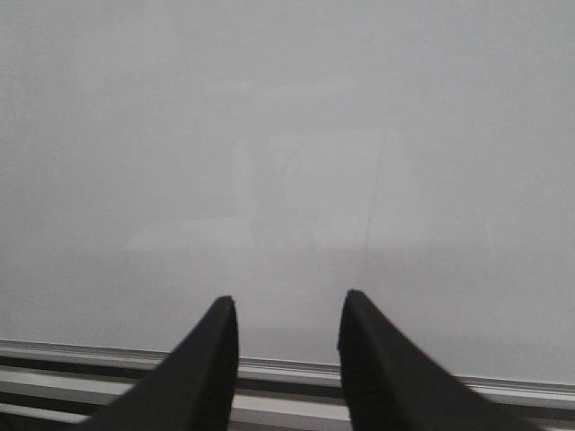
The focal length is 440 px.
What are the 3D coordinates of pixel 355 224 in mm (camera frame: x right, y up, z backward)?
(42, -12, -286)

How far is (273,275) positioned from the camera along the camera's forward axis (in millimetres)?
321

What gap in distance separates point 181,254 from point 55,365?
22.9 cm

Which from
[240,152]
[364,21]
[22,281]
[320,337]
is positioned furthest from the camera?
[22,281]

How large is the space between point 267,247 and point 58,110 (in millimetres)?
169

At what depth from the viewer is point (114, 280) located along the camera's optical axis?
1.185 feet

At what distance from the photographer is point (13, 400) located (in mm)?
493

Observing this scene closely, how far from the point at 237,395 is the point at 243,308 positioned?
0.10 m

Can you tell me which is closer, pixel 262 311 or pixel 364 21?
pixel 364 21

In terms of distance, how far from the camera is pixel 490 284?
0.933 feet

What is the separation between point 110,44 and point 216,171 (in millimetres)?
99

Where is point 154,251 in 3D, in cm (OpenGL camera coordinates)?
(-10.4, -3.5, -33.7)

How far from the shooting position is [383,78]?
9.51 inches

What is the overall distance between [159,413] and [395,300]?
261 mm

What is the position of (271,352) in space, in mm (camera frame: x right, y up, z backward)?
(-16, -119, -359)

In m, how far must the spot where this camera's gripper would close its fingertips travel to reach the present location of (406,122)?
0.17

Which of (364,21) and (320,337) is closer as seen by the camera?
(364,21)

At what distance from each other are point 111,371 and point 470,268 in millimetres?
334

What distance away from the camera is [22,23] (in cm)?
27.7

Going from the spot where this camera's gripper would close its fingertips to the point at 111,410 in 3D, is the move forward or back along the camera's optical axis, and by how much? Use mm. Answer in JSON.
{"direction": "back", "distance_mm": 51}

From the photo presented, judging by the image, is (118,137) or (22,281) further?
(22,281)

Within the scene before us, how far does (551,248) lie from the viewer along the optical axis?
0.27 m

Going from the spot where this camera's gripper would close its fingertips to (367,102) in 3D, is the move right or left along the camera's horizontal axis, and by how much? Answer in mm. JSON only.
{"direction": "right", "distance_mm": 43}

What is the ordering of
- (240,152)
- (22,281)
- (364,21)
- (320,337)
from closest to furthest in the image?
(364,21)
(240,152)
(320,337)
(22,281)

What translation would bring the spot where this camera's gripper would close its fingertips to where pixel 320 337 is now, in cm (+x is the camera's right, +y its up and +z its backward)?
(2.2, -6.9, -22.2)

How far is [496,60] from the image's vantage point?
0.22 meters

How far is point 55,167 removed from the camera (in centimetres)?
32.3
